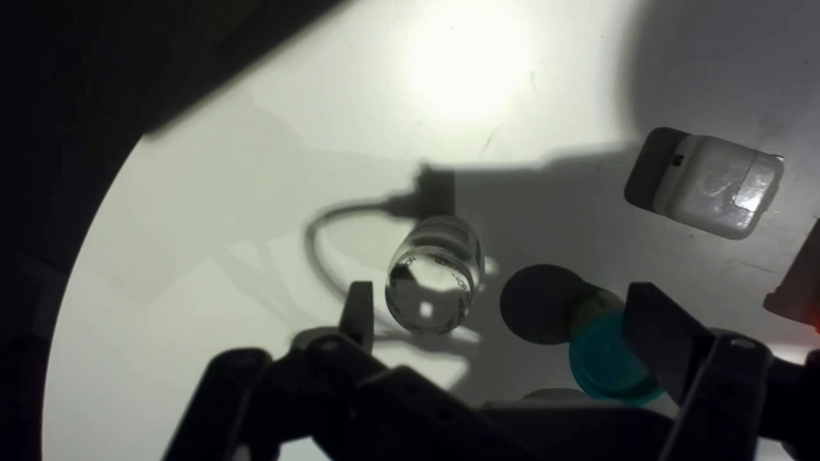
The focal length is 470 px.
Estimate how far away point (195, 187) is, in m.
0.315
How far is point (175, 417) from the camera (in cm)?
35.8
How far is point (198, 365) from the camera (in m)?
0.345
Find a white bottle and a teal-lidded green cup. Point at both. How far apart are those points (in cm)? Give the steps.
White bottle: at (430, 287), depth: about 20.5 cm
Teal-lidded green cup: at (609, 359), depth: about 23.6 cm
Offset across the image: about 9.9 cm
Depth offset = 23.6 - 20.5 = 3.1 cm
Straight-line distance = sqrt(offset across the image^2 + depth offset^2) = sqrt(9.9^2 + 3.1^2) = 10.4 cm
